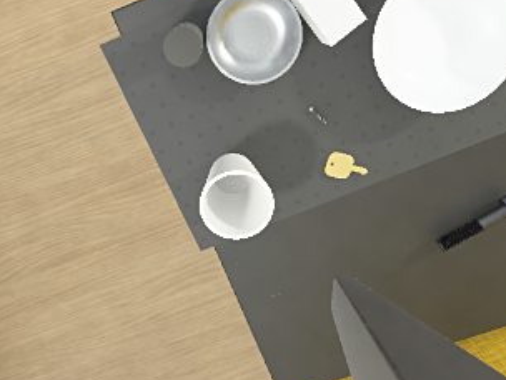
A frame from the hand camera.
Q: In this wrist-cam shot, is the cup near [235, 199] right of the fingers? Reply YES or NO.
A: YES
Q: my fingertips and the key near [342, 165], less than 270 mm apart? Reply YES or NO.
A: NO
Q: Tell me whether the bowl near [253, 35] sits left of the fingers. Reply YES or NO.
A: NO
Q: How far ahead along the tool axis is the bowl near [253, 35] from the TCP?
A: Around 38.0 cm forward.
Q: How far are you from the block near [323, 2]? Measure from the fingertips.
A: The block near [323, 2] is 36.5 cm away.
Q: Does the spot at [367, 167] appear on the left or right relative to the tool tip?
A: Right for the spot at [367, 167].
